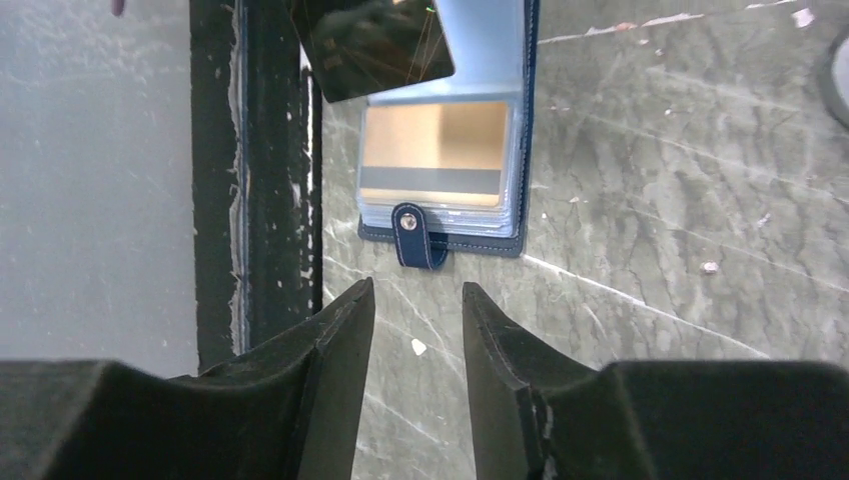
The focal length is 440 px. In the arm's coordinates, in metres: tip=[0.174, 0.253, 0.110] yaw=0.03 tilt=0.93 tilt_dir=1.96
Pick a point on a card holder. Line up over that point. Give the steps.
Card holder: pixel (407, 224)
Where the gripper would land: (501, 269)
Offset right in the image ≈ -0.045 m
Offset up in the image ≈ 0.024 m
Image right, in the arm's axes = (cos(yaw), sin(yaw)) = (cos(0.03), sin(0.03)) = (1.000, 0.030)
Image up, in the arm's axes = (-sin(yaw), cos(yaw)) = (-0.030, 1.000)
Move = offset right × image right + offset up × image up = -0.045 × (1.000, 0.030) + 0.024 × (-0.030, 1.000) = (-0.046, 0.023) m
Target = tip + move = (0.174, 0.253) + (-0.046, 0.023) = (0.128, 0.276) m
Length of the move = √((-0.046)² + 0.023²) = 0.051 m
Lined up before moving (within 0.02 m)? 0.051 ≥ 0.02, so no
